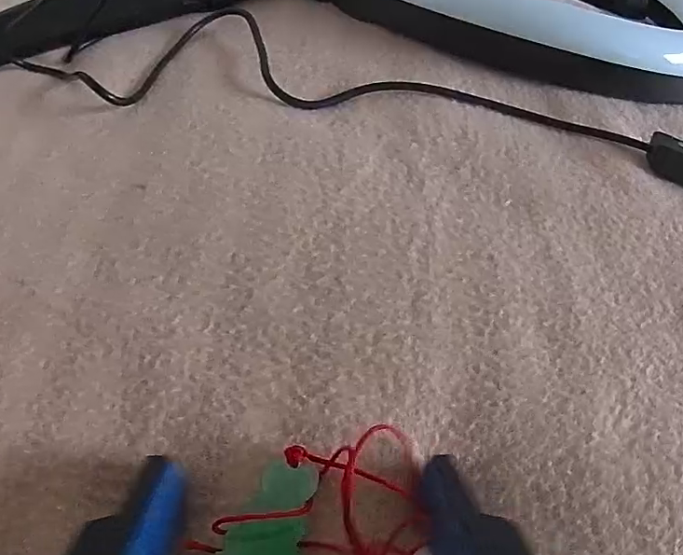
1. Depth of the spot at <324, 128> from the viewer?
20 centimeters
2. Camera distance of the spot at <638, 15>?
30 centimeters
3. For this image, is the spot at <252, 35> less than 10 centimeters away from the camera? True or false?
false
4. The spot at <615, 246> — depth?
17 centimeters
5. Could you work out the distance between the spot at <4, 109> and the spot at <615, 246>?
24 centimeters
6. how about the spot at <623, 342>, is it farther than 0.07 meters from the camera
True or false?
true
